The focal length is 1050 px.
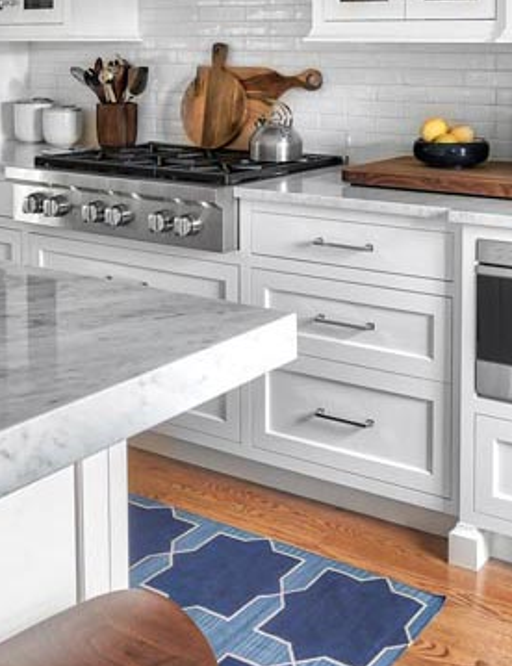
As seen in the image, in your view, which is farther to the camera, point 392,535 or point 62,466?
point 392,535

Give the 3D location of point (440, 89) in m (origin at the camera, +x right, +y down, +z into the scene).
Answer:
(0.60, -0.80, 3.36)

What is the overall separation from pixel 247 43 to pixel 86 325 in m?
2.73

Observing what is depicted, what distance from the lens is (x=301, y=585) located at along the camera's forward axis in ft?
9.27

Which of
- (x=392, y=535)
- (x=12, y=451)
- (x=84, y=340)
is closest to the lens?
(x=12, y=451)

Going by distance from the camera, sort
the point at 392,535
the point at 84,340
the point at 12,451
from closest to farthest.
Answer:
the point at 12,451
the point at 84,340
the point at 392,535

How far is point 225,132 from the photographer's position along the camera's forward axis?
151 inches

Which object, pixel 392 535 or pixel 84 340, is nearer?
pixel 84 340

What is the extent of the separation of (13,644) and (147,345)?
410mm

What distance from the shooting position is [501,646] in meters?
2.53

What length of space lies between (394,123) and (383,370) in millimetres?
960

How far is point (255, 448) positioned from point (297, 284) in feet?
1.83

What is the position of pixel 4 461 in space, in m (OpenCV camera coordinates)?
(-0.21, 0.11, 0.95)

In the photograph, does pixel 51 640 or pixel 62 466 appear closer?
pixel 62 466

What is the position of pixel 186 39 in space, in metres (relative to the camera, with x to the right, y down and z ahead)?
(-0.27, -1.13, 4.01)

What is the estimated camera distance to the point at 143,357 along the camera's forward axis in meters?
1.15

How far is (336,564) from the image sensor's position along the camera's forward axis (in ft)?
9.63

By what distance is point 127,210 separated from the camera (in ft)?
11.2

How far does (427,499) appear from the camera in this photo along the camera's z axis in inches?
117

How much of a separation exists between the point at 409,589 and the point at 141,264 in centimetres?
135

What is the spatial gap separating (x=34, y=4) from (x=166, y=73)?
0.56 m

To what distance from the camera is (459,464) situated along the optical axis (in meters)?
2.88

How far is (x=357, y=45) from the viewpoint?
3.50 meters
